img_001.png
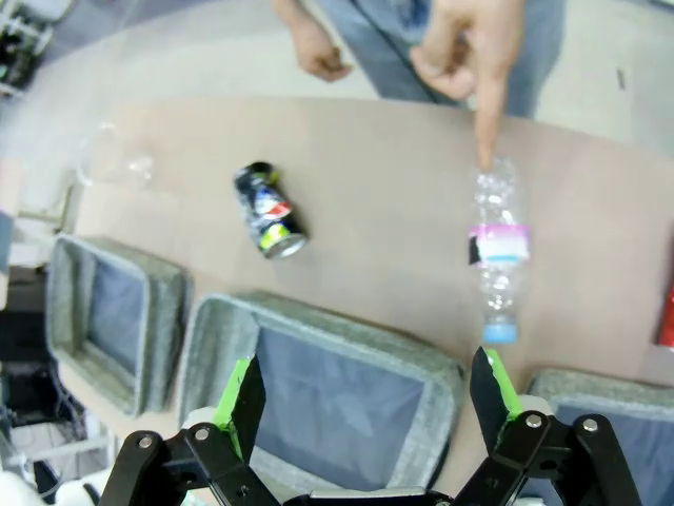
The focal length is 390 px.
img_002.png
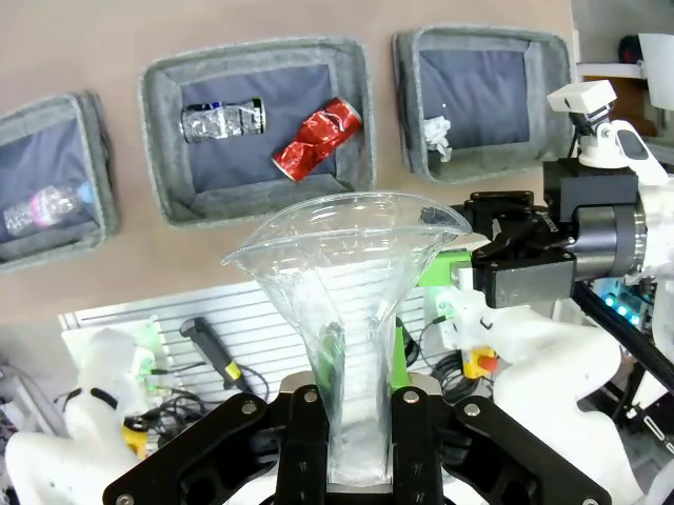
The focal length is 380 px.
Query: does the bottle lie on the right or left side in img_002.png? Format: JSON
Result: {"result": "left"}
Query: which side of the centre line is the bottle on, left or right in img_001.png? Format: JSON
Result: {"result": "right"}
